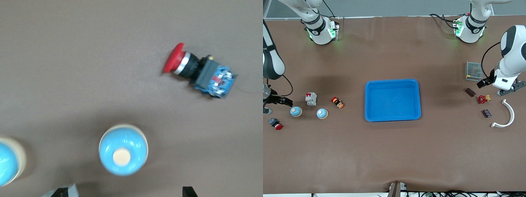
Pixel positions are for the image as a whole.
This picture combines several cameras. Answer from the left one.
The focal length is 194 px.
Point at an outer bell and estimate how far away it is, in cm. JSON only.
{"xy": [123, 149], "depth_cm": 21.8}
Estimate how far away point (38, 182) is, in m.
0.261
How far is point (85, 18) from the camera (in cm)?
23.3
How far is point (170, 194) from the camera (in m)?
0.263
